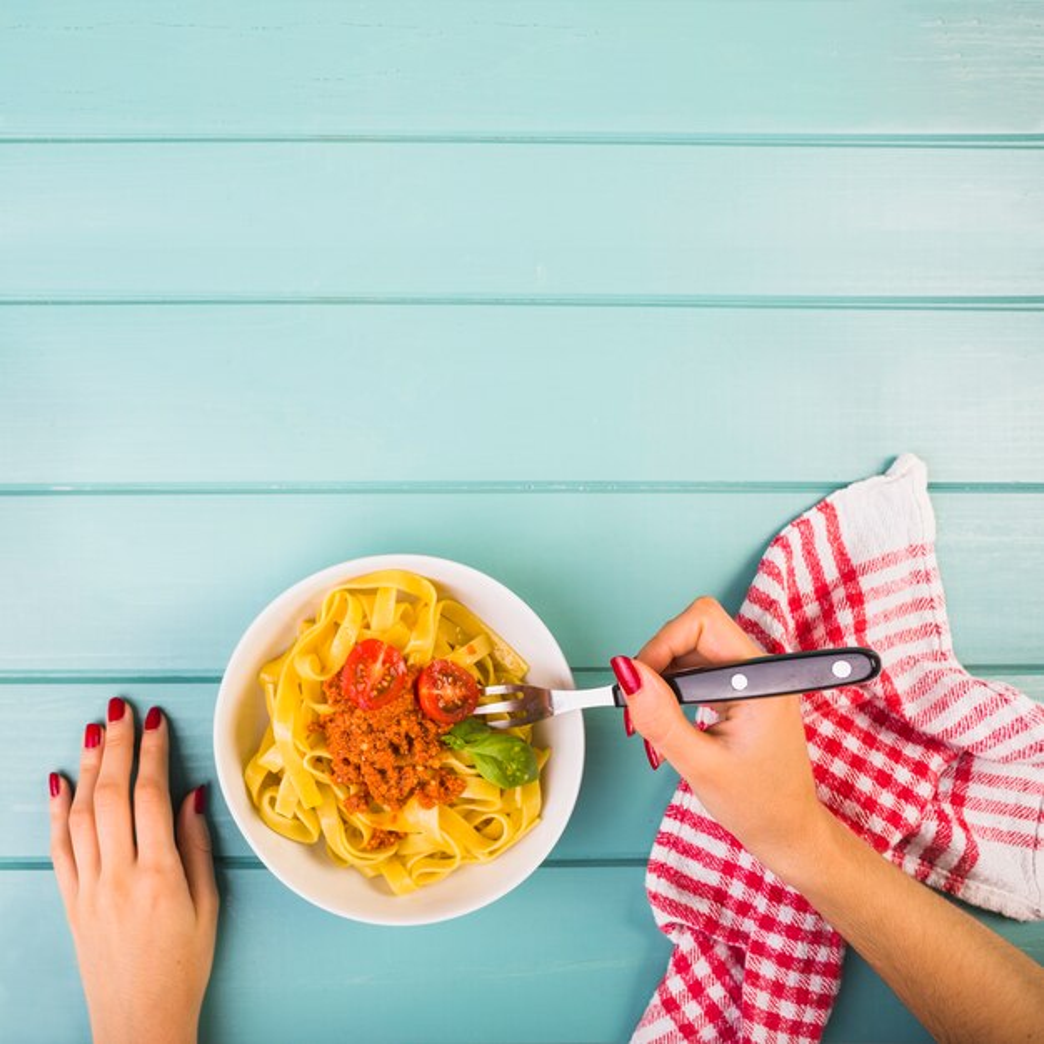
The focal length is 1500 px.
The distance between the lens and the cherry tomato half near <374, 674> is 75.8 cm.
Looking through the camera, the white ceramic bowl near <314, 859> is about 78.2 cm away.
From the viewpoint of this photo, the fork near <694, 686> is 71.5 cm away.
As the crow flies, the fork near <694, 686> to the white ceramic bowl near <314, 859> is 22.4 cm.
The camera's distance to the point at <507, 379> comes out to 84.7 cm.
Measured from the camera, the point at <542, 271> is 84.9 cm away.
